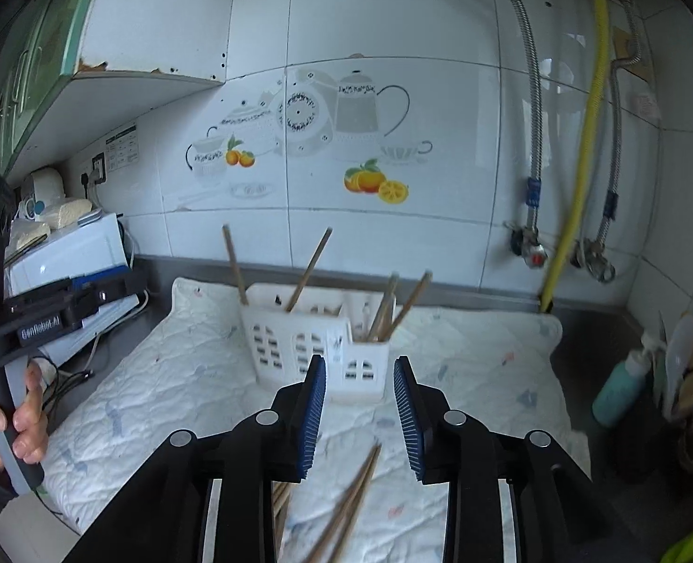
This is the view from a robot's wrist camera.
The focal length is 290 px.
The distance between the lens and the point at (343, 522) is 220 millimetres.
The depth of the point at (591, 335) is 388 millimetres.
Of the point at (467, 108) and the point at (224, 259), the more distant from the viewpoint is the point at (224, 259).
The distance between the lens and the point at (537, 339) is 413 millimetres.
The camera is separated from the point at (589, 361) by 402 millimetres.
